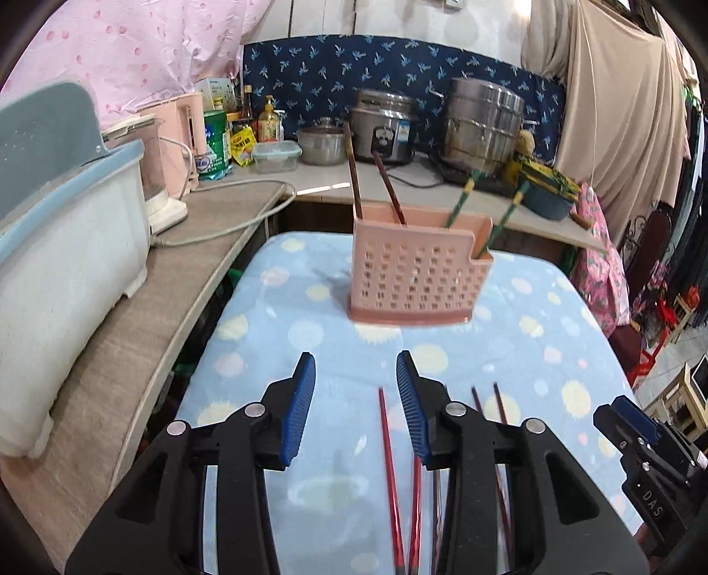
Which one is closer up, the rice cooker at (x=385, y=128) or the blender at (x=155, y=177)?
The blender
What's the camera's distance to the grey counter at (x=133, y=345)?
~8.7 inches
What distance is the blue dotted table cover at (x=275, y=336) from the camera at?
~13.2 inches
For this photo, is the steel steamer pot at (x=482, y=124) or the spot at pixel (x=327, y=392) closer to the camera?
The spot at pixel (x=327, y=392)
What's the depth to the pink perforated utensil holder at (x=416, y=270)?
~12.5 inches
